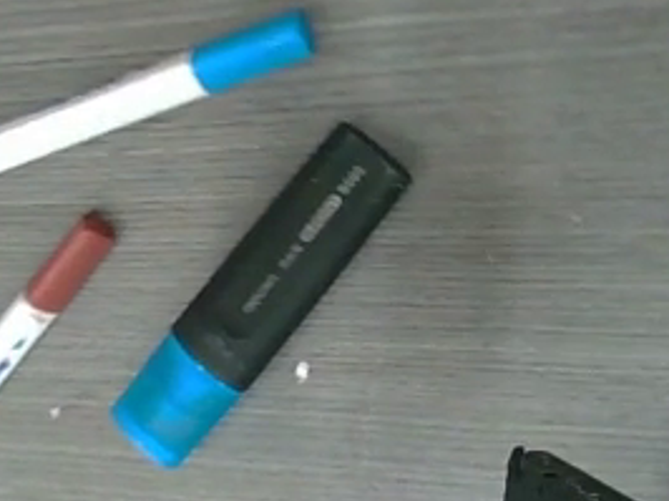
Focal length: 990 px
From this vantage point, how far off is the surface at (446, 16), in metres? 0.254
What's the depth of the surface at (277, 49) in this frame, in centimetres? 25.5
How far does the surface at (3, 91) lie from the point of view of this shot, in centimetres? 28.4
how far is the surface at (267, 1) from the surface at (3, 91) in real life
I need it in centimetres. 8.3
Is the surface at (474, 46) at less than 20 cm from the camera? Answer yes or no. no
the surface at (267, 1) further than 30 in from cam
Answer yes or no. no
